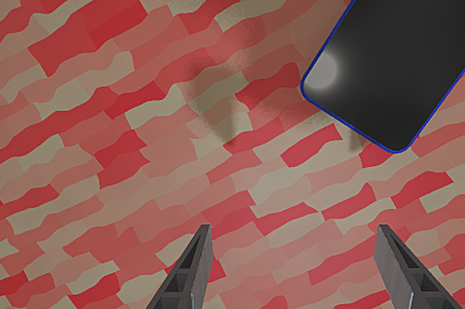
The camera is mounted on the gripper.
### In this wrist-cam shot, is the phone right of the fingers? Answer yes or no.
yes

### displacement to point (x=16, y=251), fingertip origin, gripper axes
In mm, please. Tell me briefly.
To get to point (x=16, y=251): 184mm left, 67mm down and 80mm forward.

### Is the gripper going to be short of the phone even after moving 40mm in the direction it points? Answer yes or no.
yes

